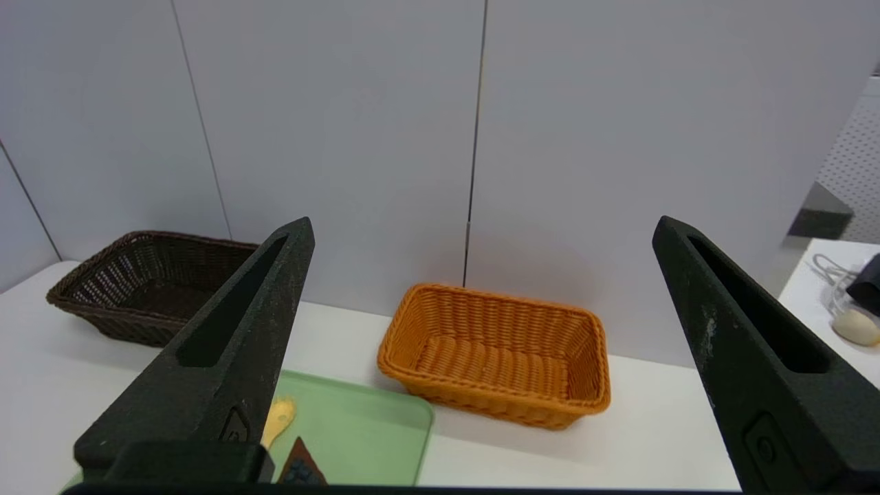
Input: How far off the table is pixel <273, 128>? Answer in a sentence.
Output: Its height is 302 millimetres.
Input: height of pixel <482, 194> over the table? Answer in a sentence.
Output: It's 244 millimetres up.
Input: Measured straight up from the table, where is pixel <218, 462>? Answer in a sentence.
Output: Its height is 461 millimetres.
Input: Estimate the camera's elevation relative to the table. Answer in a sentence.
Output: It's 514 millimetres up.
